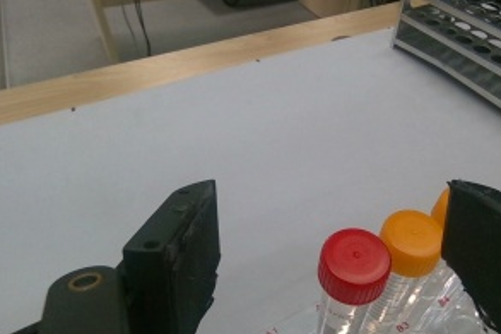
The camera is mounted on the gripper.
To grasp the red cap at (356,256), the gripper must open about 20 millimeters.
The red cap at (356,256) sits 109 millimeters from the camera.
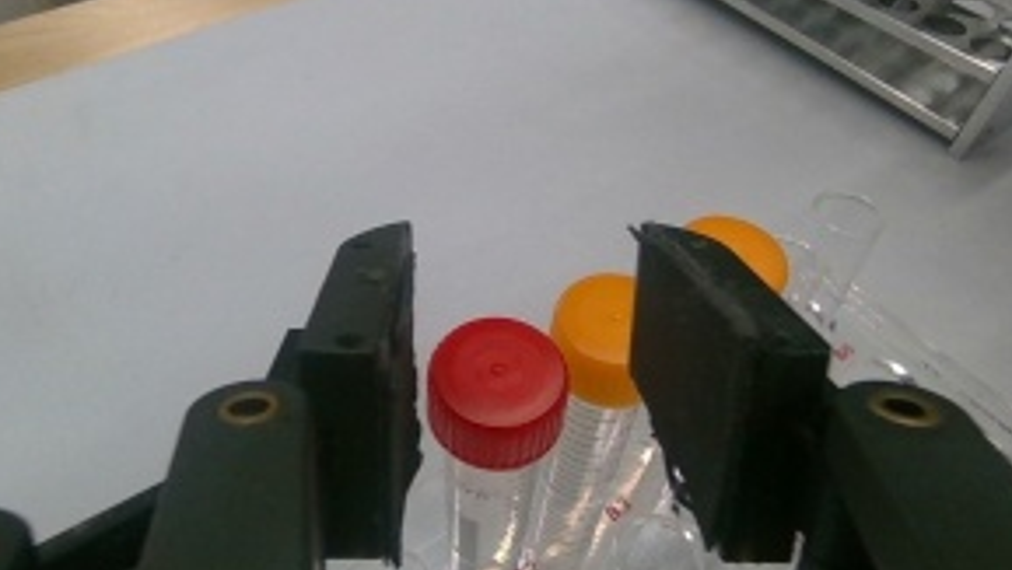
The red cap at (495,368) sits 112 millimeters from the camera.
